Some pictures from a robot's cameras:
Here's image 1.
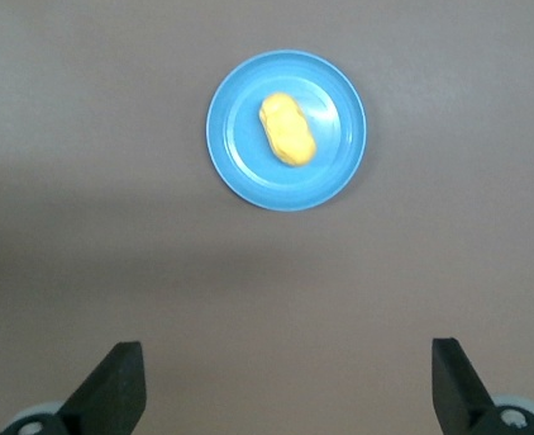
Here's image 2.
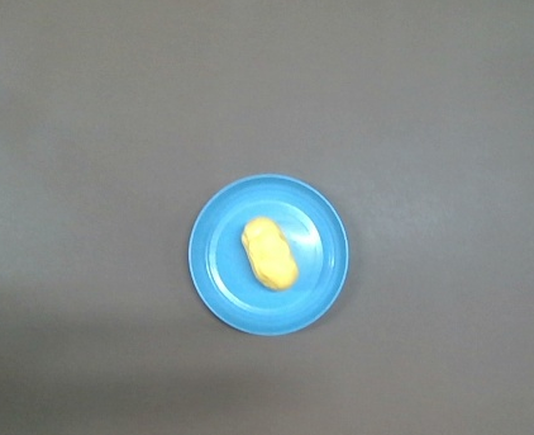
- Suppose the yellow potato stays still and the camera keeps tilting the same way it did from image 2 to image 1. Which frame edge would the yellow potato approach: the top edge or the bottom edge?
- The top edge
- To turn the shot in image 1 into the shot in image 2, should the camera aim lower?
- No
